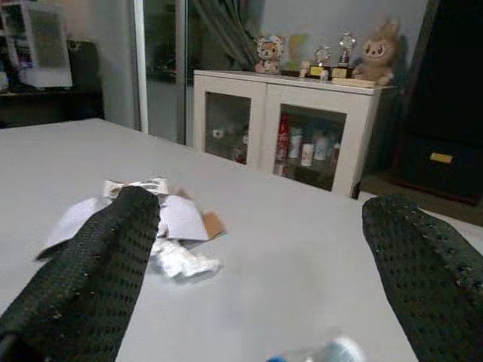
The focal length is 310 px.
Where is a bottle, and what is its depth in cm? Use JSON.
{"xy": [284, 133], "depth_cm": 115.4}
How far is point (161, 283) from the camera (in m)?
0.346
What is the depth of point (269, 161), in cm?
117.9
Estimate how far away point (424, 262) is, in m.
0.072
